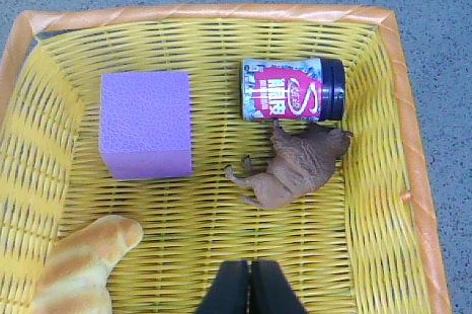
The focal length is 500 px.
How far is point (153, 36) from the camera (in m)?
0.388
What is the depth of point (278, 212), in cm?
37.8
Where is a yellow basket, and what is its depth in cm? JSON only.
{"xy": [355, 245], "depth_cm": 36.2}
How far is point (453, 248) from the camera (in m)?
0.376
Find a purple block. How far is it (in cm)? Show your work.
Pixel: (145, 122)
Opposite edges: (143, 72), (146, 178)
Size in the image = sqrt((146 - 143)^2 + (178 - 72)^2) = 106 px
Physical size: about 7.7 cm
Distance = focal length * physical size / size in the image = 500 * 7.7 / 106 = 36.3 cm
